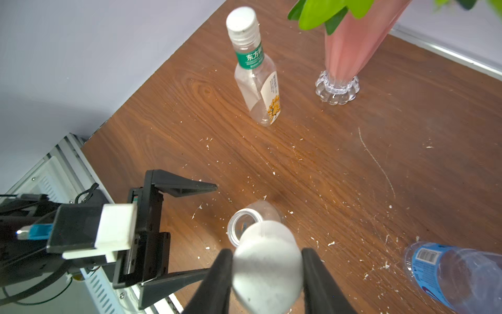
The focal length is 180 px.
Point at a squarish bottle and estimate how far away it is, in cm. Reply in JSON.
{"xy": [257, 79], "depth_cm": 28.3}
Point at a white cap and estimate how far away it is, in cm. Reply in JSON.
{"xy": [267, 268], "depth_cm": 8.6}
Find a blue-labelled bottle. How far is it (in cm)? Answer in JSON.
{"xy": [456, 274], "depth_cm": 18.9}
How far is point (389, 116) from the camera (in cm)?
37.5
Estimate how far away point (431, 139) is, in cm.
34.8
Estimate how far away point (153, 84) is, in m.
0.494
